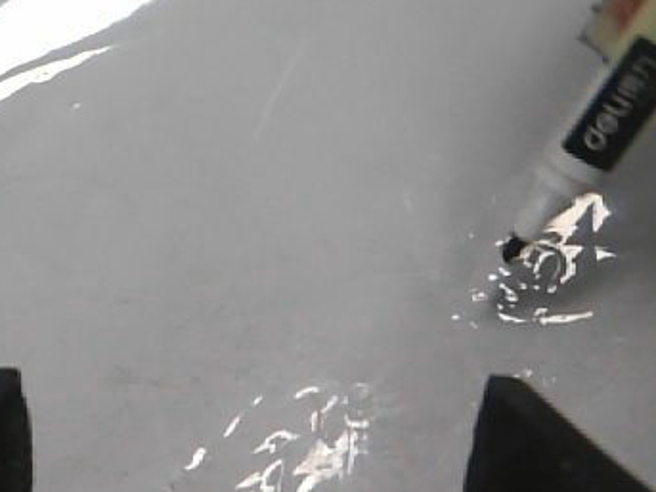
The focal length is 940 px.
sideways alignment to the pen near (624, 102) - right: 0.079 m
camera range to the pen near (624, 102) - 0.196 m
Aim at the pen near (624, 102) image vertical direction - up
